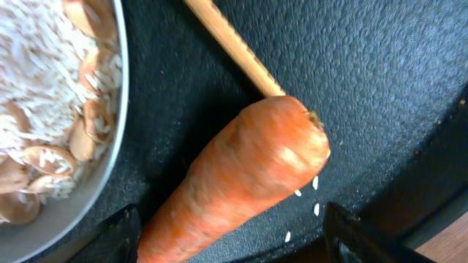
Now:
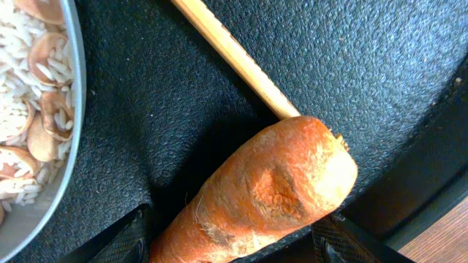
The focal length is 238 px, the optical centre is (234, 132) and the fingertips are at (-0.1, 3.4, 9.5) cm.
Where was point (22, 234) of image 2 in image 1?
[57, 228]
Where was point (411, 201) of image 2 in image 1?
[418, 211]
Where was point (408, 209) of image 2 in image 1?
[415, 218]
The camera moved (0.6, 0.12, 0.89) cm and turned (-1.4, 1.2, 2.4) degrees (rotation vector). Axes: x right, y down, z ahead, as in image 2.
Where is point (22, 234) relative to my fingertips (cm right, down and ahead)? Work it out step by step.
In image 1: (57, 228)
Lens distortion: small
Corrected for the turn = (57, 228) rotated by (1.4, -1.2, -2.4) degrees = (55, 230)
Parallax in x = 55 - 22 = 33 px
Pixels from centre = 55 - 234 = -179 px
Depth = (focal length * move right - pixels from centre * move ahead) / parallax = (238 * 0.6 - (-179) * 0.89) / 33 = (142.8 - (-159.31)) / 33 = 302.11 / 33 = 9.2 cm
Right of the camera ~ -8.3 cm
Down from the camera ~ 4.0 cm
From the fingertips = (right, down, depth) - fingertips = (-8.3, 4.0, 9.2) - (-0.1, 3.4, 9.5) = (-8.2, 0.6, -0.3) cm
Would the fingertips close on that exact spot? no
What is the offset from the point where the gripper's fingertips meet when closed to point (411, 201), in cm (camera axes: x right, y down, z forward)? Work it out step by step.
In image 1: (418, 211)
Lens distortion: small
Corrected for the turn = (418, 211) rotated by (1.4, -1.2, -2.4) degrees = (412, 196)
Parallax in y = 196 - 201 = -5 px, too small to triangulate
Depth ~ 10.1 cm
Right of the camera = (x - centre x) * depth / focal length = (411 - 234) * 10.1 / 238 = 7.5 cm
Down from the camera = (y - centre y) * depth / focal length = (201 - 132) * 10.1 / 238 = 2.9 cm
From the fingertips = (right, down, depth) - fingertips = (7.5, 2.9, 10.1) - (-0.1, 3.4, 9.5) = (7.6, -0.5, 0.6) cm
Would the fingertips close on that exact spot? no
